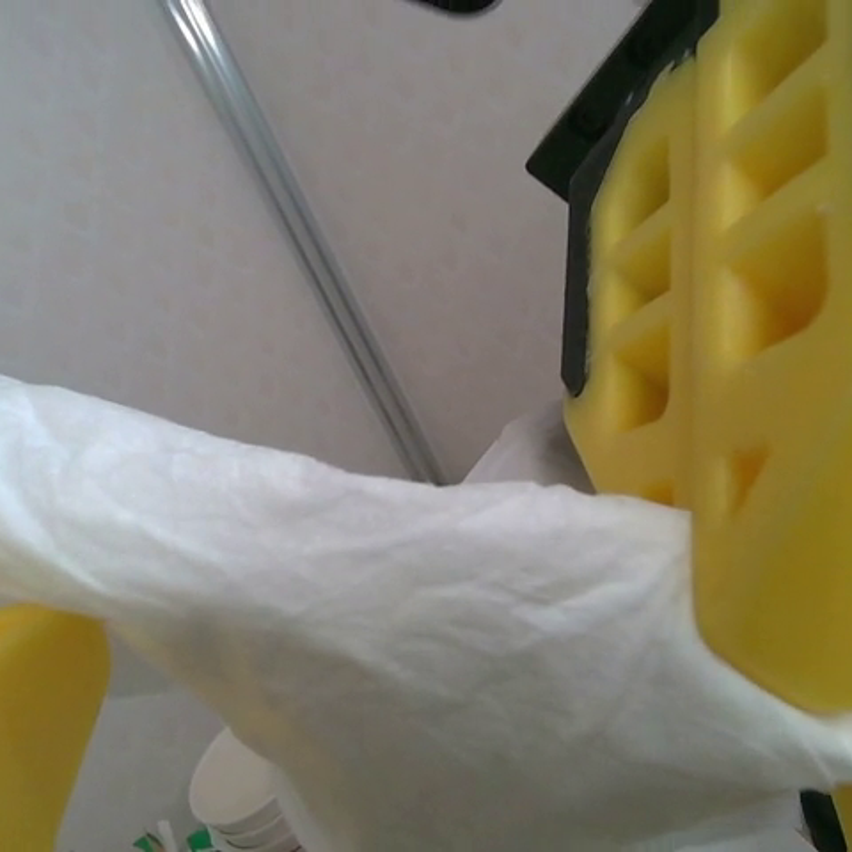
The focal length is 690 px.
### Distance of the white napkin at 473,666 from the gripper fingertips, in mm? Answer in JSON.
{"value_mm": 44}

